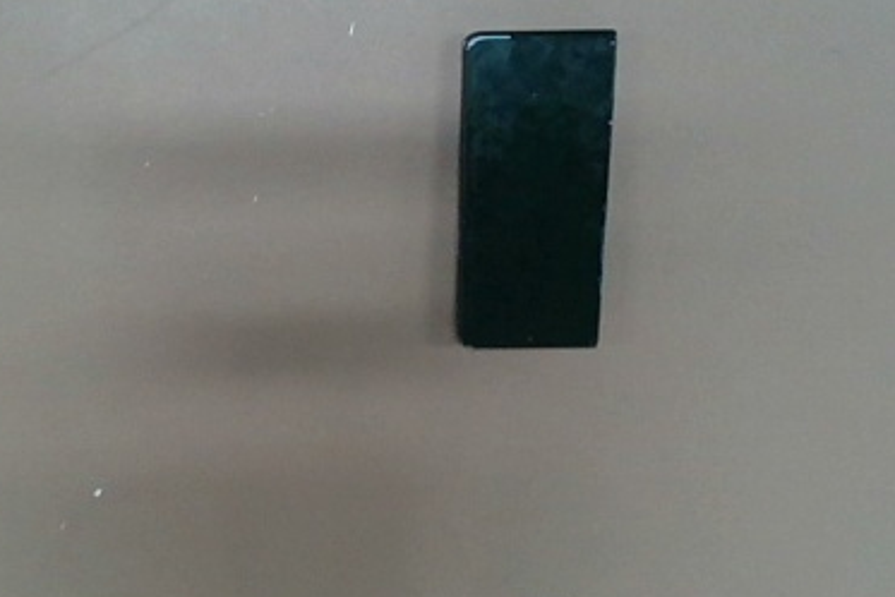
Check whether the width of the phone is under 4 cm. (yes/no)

No.

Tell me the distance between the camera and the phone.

Depth: 44.0 cm.

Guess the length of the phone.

It's 15.4 cm long.

